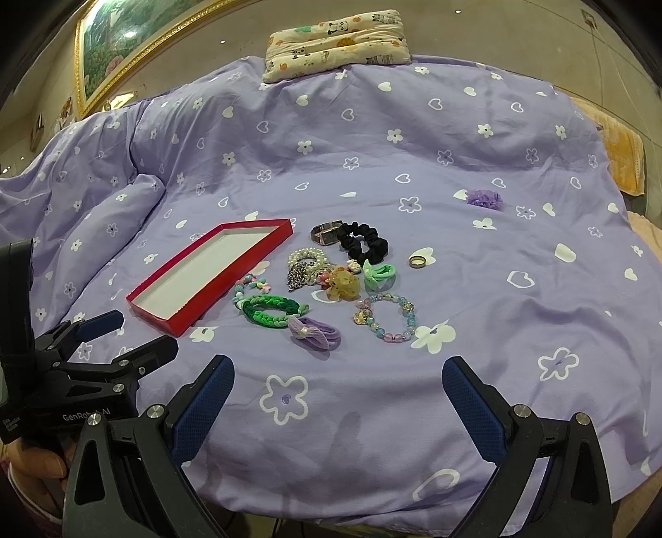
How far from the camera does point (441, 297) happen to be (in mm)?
262

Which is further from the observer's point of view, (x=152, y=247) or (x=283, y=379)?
(x=152, y=247)

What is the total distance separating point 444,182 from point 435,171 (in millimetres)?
49

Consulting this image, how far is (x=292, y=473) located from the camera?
0.487 feet

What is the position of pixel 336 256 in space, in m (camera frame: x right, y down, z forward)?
(0.000, -0.038, 0.367)

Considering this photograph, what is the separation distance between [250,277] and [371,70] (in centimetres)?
65.8

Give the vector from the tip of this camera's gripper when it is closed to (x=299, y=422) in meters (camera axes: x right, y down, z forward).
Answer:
(-0.029, 0.069, 0.041)

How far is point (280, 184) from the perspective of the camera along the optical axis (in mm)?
627

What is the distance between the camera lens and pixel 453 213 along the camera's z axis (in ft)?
1.327

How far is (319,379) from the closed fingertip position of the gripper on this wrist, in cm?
7.1

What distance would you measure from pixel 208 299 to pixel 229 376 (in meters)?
0.243

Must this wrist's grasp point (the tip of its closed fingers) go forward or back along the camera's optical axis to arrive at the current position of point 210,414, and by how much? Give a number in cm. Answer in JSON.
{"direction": "back", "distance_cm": 5.0}

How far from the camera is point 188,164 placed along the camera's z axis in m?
0.689

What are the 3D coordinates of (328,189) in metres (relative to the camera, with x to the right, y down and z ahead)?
(-0.019, -0.215, 0.557)

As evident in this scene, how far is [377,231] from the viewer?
404mm

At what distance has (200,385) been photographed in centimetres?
7.9

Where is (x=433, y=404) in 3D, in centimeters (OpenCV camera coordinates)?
(7.3, 9.0, 16.5)

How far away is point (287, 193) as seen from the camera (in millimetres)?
591

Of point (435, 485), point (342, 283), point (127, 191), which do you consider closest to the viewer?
point (435, 485)

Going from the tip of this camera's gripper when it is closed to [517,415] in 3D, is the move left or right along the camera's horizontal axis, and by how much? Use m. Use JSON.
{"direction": "right", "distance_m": 0.058}

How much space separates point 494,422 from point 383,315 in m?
0.196

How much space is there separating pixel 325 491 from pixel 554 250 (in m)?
0.416

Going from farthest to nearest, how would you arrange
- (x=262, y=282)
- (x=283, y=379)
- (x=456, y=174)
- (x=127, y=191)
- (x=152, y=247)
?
1. (x=127, y=191)
2. (x=152, y=247)
3. (x=456, y=174)
4. (x=262, y=282)
5. (x=283, y=379)

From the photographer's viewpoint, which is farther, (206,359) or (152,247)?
(152,247)

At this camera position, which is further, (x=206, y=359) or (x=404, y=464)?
(x=206, y=359)

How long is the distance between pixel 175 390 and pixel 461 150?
709mm

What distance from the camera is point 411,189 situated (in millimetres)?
508
